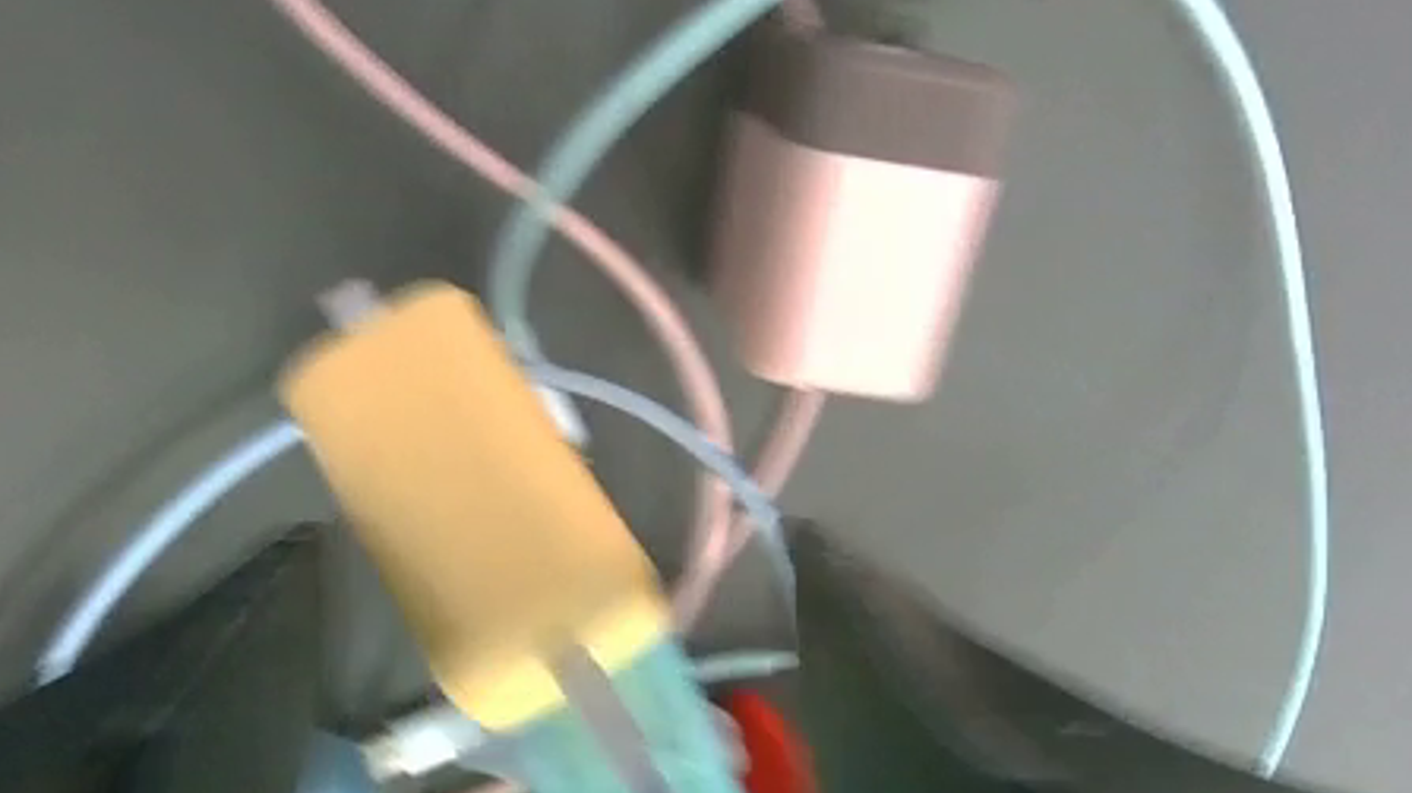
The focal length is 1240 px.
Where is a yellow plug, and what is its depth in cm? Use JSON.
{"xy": [506, 557], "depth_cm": 12.8}
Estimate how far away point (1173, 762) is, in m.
0.078
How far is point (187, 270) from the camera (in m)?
0.178
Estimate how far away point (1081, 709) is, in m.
0.090
